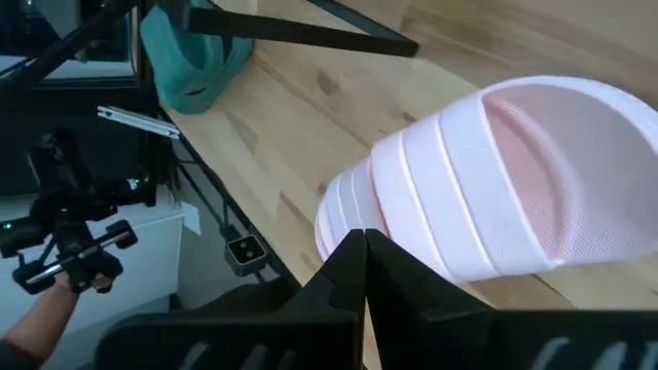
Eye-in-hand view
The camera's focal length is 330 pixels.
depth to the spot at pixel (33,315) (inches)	27.0
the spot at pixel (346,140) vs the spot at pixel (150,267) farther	spot at pixel (150,267)
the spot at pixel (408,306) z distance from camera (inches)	2.4
